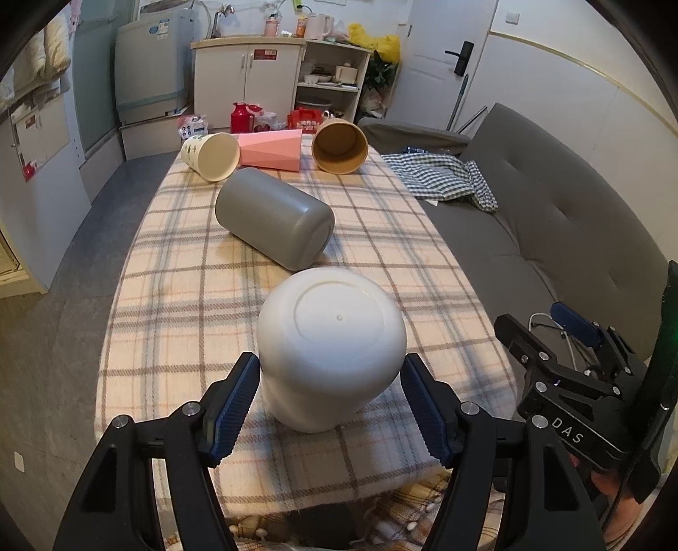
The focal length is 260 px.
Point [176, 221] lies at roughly 0.265 meters from the camera.
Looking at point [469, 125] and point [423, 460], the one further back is point [469, 125].
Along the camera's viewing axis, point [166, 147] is 1.359 meters out.
